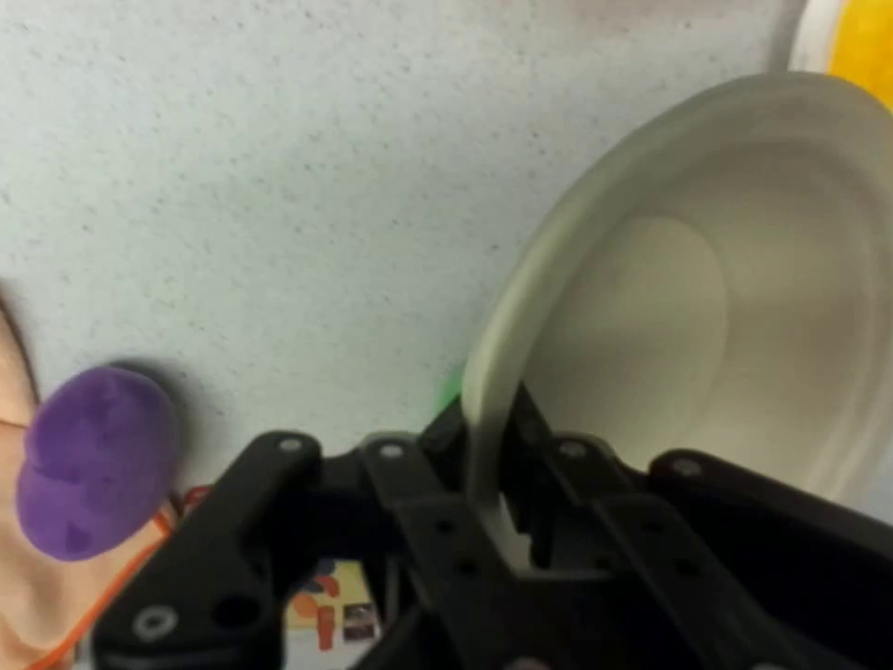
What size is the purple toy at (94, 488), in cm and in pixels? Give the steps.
Physical size: about 8.7 cm
Endpoints: (82, 560), (116, 366)
Size in pixels = sqrt((116 - 82)^2 + (560 - 366)^2) = 197 px
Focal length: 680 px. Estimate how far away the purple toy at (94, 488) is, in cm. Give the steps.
Distance from the camera = focal length * physical size / size in pixels = 680 * 8.7 / 197 = 30.0 cm
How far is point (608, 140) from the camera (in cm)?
29.8
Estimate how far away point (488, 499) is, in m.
0.103
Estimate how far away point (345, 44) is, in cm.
27.0
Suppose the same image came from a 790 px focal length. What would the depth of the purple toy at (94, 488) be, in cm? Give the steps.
Distance from the camera = focal length * physical size / size in pixels = 790 * 8.7 / 197 = 34.9 cm
